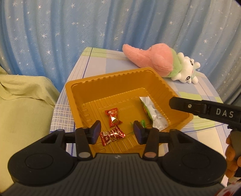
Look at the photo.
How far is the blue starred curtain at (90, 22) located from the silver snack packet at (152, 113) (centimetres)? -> 51 centimeters
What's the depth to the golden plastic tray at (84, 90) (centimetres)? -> 28 centimeters
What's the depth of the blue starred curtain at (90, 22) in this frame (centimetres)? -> 47 centimeters
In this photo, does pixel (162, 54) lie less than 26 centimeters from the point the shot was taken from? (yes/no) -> No
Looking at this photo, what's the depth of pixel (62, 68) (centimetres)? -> 68 centimeters
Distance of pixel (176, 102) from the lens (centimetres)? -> 15 centimeters
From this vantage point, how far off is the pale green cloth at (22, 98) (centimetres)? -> 62 centimeters
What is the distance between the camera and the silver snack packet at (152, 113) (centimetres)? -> 29 centimeters
